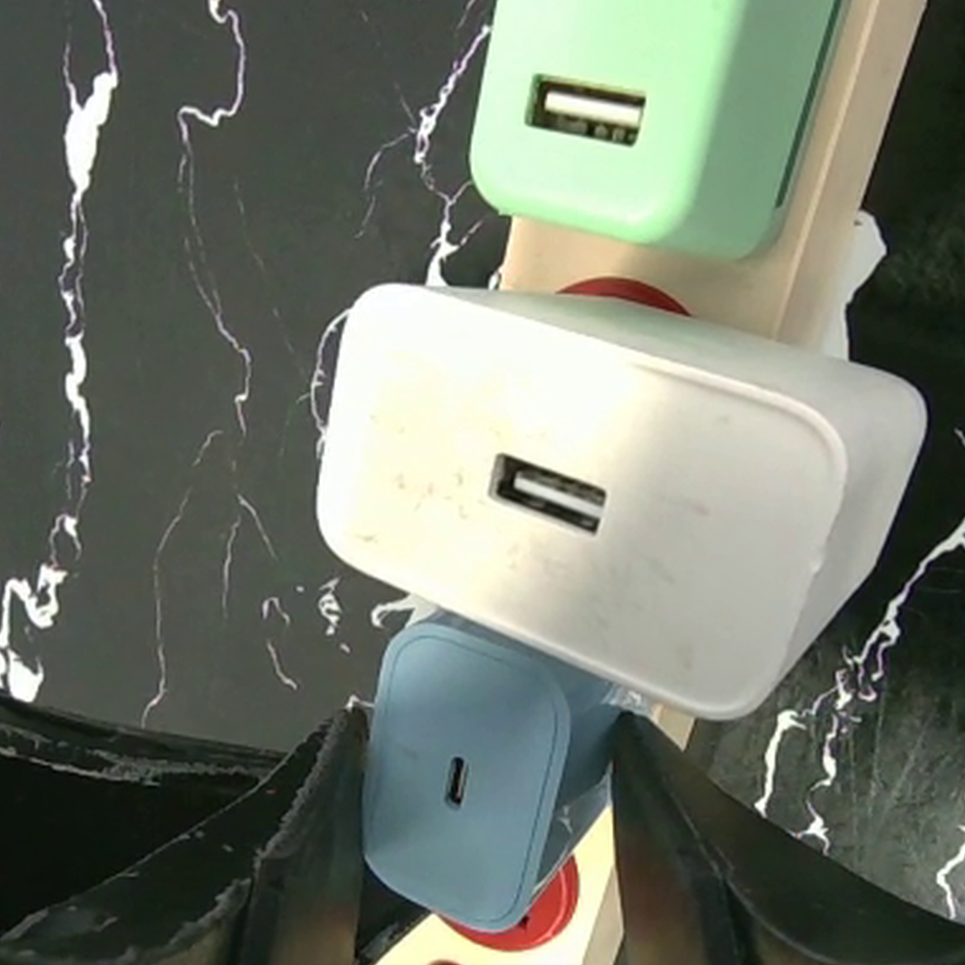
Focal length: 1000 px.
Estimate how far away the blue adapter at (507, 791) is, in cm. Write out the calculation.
True span ≈ 3.4 cm
Edge pixels: (370, 732), (588, 827)
Apparent span = √((588 - 370)² + (827 - 732)²) = 238 px
Distance from the camera = focal length × true span / apparent span = 1000 × 3.4 / 238 = 14.3 cm
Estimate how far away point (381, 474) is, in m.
0.106
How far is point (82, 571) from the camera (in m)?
0.271
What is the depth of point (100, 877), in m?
0.135
